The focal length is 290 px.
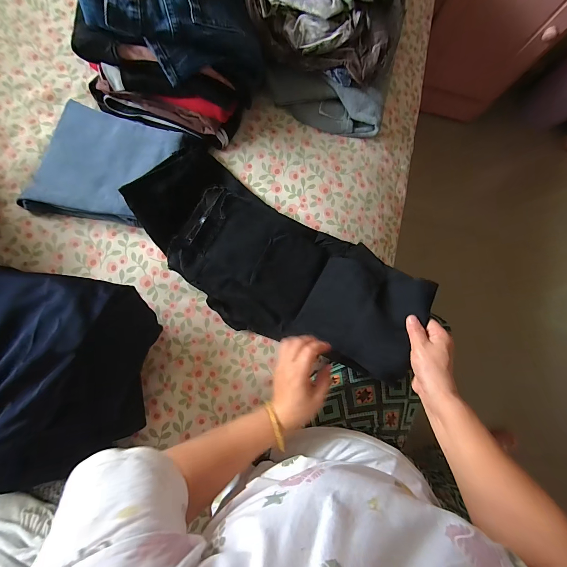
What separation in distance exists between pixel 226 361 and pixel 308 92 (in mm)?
529

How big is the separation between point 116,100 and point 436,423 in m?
0.73

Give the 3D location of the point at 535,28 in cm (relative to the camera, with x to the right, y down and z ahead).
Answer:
(64.1, -65.0, 72.9)

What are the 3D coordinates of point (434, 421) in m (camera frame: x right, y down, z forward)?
(0.199, 0.182, 0.378)

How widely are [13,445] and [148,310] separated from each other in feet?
0.70

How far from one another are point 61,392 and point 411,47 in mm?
898

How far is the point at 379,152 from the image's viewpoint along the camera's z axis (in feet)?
1.97

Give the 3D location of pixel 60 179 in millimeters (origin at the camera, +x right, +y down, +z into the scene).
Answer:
(-383, -179, 492)

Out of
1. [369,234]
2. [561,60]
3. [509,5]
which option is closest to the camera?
[369,234]

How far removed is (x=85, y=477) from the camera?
0.792 feet

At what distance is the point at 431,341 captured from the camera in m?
0.40

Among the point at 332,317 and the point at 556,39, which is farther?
the point at 556,39

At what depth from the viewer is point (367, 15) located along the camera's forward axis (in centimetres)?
49.8

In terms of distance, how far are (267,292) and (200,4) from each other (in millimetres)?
439

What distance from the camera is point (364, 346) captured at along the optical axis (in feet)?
1.42

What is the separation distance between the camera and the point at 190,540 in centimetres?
20.5

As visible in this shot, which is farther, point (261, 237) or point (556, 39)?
point (556, 39)

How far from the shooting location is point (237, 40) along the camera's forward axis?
0.44 meters

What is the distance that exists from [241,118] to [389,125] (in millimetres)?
315

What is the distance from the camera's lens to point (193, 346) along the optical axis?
0.51 m

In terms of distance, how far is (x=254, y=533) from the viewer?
0.20m

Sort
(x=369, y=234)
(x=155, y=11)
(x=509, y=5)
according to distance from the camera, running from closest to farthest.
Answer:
(x=155, y=11) → (x=369, y=234) → (x=509, y=5)

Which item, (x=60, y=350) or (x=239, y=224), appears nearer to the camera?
(x=60, y=350)
